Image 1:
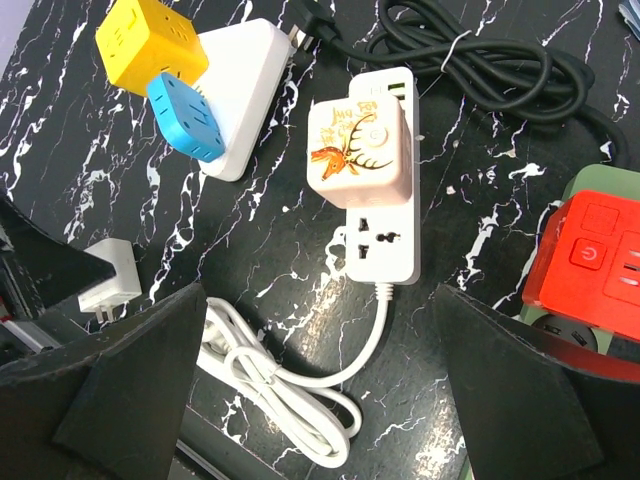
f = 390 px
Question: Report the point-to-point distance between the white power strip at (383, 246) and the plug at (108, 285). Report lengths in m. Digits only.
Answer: 0.257

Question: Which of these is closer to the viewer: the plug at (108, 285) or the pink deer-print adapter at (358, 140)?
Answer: pink deer-print adapter

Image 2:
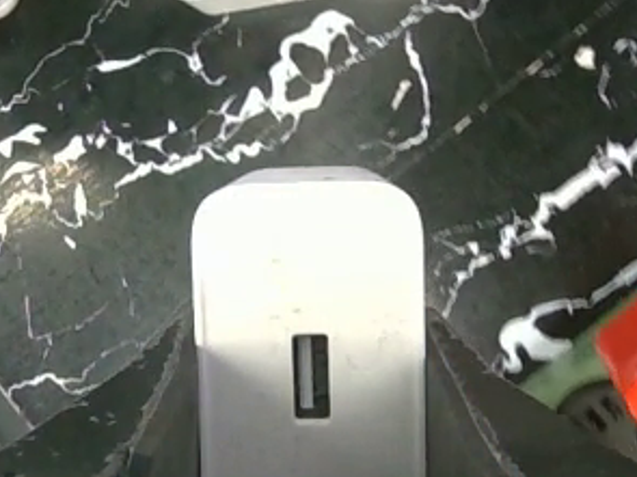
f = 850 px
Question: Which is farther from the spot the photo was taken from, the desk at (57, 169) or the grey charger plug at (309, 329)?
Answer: desk

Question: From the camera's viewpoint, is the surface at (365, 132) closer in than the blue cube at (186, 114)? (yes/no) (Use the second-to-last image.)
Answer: yes

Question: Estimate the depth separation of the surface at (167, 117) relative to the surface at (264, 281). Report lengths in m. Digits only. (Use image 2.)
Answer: 0.203

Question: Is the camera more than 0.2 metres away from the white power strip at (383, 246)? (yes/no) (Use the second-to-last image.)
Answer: yes

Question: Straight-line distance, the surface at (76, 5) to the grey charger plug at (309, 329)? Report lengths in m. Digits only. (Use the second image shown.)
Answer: 0.246

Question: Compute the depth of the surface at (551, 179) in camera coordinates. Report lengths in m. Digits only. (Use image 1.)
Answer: 0.269

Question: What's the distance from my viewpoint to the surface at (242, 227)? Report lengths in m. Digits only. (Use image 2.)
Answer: 0.116

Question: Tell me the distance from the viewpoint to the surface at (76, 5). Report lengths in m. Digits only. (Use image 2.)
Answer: 0.321

